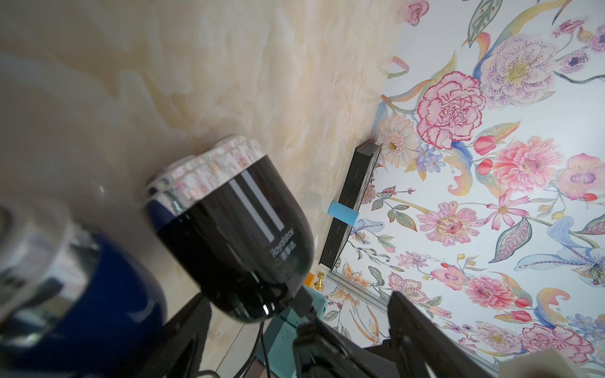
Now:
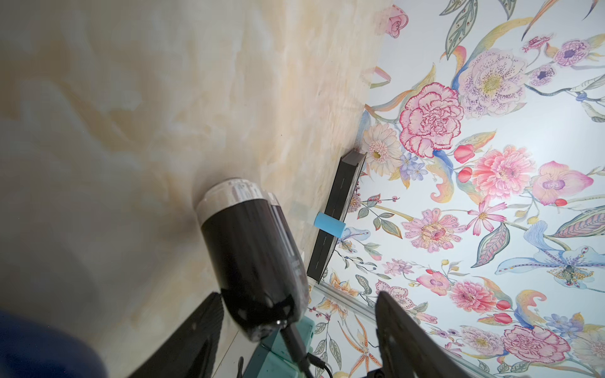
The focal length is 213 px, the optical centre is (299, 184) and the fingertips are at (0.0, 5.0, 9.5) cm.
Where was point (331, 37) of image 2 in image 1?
[347, 28]
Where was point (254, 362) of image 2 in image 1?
[270, 329]
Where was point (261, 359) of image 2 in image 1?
[277, 327]
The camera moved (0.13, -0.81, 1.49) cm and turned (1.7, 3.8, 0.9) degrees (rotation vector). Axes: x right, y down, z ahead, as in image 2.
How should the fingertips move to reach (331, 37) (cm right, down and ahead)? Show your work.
Same point in image 1: (347, 28)
Lens distortion: small
Corrected for the turn = (347, 28) rotated by (-1.7, -3.8, -0.9) degrees = (329, 39)
Parallax in x = 329 − 331 = -2 px, too small to triangulate
Depth ≈ 18.9 cm
Right of the camera ≈ 2.8 cm
Down from the camera ≈ -12.3 cm
From the fingertips = (right, down, depth) − fingertips = (2.8, -12.3, 18.9) − (0.0, 5.0, 9.5) = (2.8, -17.3, 9.4) cm
Is that point where the fingertips would close? no
